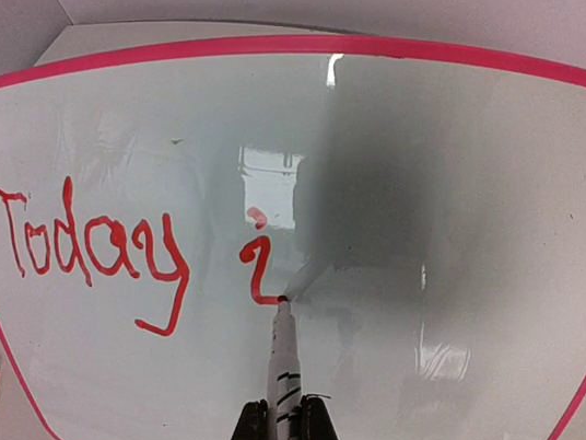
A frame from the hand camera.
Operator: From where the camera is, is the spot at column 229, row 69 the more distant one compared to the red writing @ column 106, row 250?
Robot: no
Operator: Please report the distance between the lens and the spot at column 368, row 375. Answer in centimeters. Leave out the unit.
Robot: 14.9
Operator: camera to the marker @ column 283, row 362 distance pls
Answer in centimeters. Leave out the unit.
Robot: 10.7
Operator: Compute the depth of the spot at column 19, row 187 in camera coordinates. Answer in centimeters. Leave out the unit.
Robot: 15.1
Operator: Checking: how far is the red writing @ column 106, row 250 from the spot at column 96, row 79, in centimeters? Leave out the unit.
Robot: 7.3
